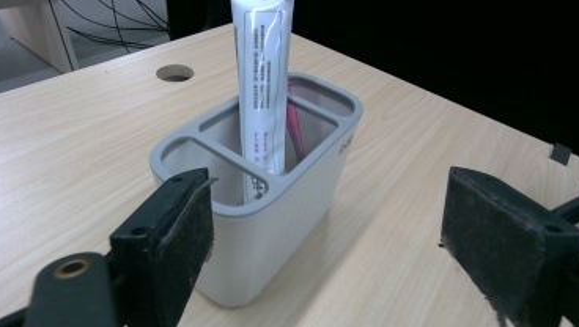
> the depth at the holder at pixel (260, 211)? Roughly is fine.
18 centimeters
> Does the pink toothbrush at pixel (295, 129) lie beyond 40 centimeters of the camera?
no
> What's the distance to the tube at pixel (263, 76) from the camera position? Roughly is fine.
22 centimeters
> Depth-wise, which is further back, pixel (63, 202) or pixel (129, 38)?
pixel (129, 38)
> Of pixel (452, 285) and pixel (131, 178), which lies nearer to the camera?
pixel (452, 285)
